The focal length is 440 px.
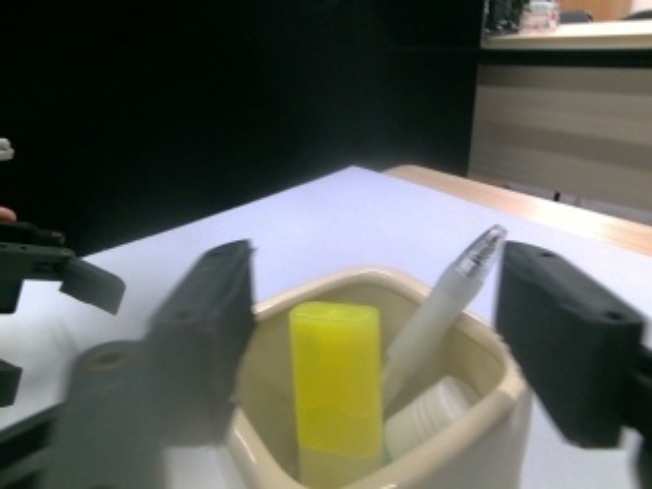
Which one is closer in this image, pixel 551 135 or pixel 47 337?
pixel 47 337

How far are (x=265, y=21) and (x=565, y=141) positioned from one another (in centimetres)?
109.0

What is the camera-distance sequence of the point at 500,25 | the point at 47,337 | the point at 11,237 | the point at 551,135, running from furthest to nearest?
the point at 500,25
the point at 551,135
the point at 47,337
the point at 11,237

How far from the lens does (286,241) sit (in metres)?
0.435

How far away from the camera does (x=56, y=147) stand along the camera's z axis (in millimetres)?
632

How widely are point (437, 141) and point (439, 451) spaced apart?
1210 mm

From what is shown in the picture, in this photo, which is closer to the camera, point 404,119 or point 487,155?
point 404,119

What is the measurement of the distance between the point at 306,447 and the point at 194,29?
0.716 m

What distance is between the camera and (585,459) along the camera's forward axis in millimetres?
200

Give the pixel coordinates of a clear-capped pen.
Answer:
[443, 306]

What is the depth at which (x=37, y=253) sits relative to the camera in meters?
0.265

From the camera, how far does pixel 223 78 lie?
739 mm

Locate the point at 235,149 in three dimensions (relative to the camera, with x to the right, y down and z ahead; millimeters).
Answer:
(-160, -168, 787)

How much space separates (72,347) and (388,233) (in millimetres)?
277

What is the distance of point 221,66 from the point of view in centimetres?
73.1

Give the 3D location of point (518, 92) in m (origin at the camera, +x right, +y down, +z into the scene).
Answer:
(0.652, -0.513, 1.476)

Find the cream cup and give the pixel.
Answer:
(490,406)

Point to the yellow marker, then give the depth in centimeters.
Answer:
[337, 392], 11.9 centimeters

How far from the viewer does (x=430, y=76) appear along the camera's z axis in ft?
3.756

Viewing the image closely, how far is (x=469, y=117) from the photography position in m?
1.312
